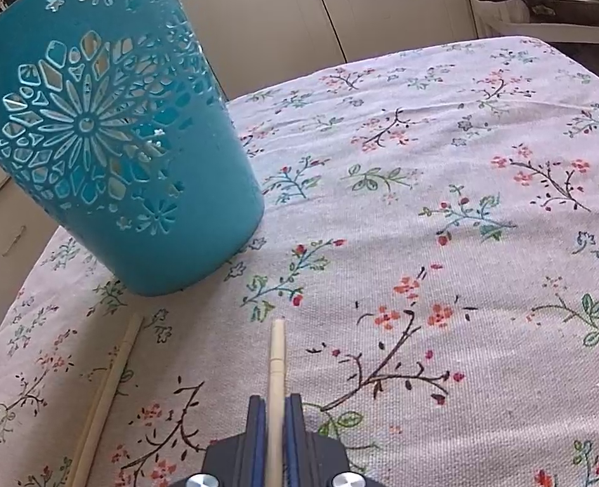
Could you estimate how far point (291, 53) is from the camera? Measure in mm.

996 millimeters

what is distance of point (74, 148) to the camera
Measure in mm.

134 millimeters

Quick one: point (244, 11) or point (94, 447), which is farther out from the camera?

Point (244, 11)

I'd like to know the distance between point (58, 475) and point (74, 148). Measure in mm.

144 millimeters

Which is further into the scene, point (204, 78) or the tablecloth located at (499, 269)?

Point (204, 78)

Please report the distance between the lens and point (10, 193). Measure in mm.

1073 millimeters

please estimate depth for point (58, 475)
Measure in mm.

129 millimeters

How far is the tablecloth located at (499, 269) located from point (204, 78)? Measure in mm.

150 millimeters

